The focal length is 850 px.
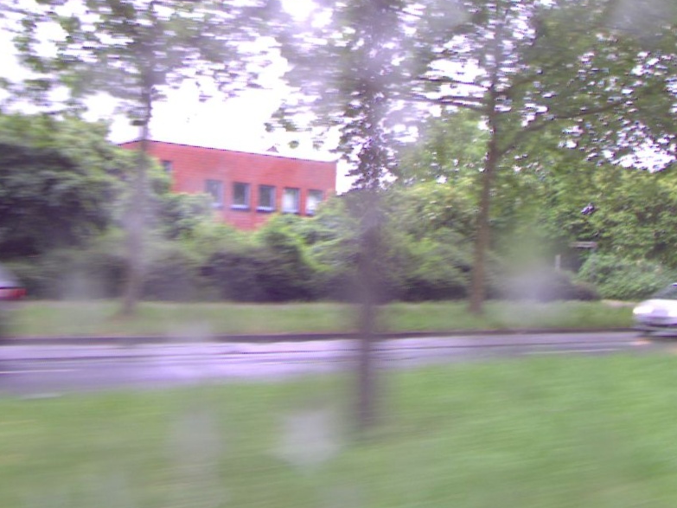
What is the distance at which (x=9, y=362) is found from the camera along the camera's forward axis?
11.9 metres

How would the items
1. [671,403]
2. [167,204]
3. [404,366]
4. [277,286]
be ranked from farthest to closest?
[167,204]
[277,286]
[404,366]
[671,403]

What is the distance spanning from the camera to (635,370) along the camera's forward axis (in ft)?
29.5

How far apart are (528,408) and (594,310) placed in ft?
64.2

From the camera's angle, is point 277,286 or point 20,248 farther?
point 277,286

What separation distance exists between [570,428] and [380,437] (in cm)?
130

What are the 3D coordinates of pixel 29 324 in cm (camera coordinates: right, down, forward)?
(-457, 101, 1225)

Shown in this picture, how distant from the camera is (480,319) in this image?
72.4ft

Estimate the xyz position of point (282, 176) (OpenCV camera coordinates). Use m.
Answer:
(-2.82, -3.65, 41.79)

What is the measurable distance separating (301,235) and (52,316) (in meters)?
21.5

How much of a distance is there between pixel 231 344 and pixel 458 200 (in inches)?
867

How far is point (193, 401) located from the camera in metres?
6.90

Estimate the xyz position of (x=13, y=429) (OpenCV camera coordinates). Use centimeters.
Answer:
(-247, 128, 625)

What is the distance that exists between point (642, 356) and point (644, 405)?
3155 mm

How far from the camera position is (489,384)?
8183 millimetres

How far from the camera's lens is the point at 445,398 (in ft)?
23.3

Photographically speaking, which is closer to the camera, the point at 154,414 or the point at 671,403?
the point at 154,414

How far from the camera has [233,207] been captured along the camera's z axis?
3999 cm

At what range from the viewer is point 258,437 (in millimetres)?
5843

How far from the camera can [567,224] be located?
48.1 meters

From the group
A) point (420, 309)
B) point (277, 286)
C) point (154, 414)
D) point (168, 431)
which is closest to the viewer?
point (168, 431)

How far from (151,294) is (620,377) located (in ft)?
61.7

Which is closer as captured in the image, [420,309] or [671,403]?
[671,403]
